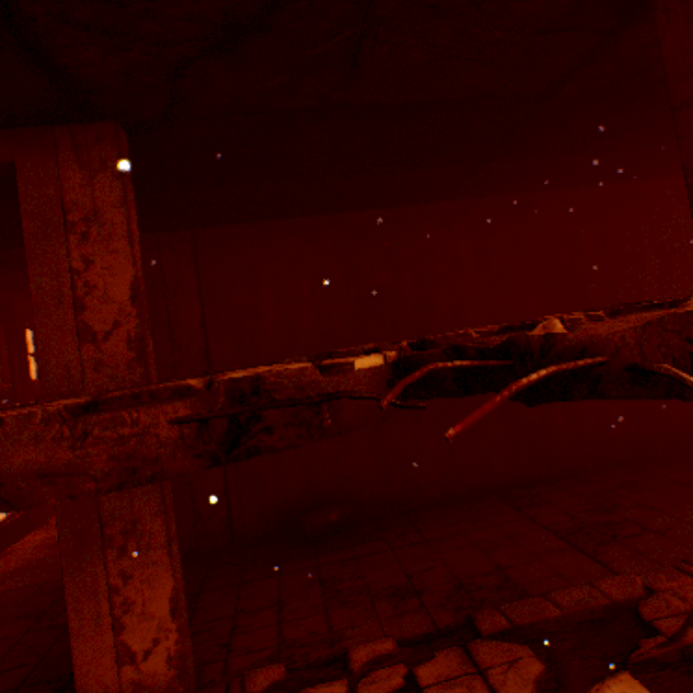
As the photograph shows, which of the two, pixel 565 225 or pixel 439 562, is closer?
pixel 439 562

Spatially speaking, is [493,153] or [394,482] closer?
[493,153]

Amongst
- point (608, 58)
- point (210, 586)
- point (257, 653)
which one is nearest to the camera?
point (608, 58)

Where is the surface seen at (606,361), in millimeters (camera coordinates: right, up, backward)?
(983, -52, -2158)

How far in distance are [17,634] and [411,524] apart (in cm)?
570

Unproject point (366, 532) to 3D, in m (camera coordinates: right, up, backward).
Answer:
(0.40, -3.07, -10.22)

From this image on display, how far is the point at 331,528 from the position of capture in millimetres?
10274

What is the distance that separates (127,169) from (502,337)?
183 inches

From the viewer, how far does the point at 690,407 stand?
11963 mm

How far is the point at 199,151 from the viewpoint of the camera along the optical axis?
7122 mm

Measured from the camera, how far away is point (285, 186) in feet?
29.6

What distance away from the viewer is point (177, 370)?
10953 millimetres

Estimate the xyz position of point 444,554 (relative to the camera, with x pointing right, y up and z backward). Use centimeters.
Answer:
(143, -291, -854)

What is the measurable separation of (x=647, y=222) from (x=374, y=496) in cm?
802

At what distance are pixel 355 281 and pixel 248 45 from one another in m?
6.62

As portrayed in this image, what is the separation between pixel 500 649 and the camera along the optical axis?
568cm

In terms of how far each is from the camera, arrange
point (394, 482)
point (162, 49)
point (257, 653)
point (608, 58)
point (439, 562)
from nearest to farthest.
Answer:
point (162, 49) < point (608, 58) < point (257, 653) < point (439, 562) < point (394, 482)

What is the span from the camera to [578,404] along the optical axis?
461 inches

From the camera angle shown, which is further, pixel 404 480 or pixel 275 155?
pixel 404 480

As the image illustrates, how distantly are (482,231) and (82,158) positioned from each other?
25.3 feet

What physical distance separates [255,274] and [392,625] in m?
6.57

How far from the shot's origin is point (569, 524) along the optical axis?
8.74 meters

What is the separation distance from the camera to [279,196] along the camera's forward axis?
9515 mm
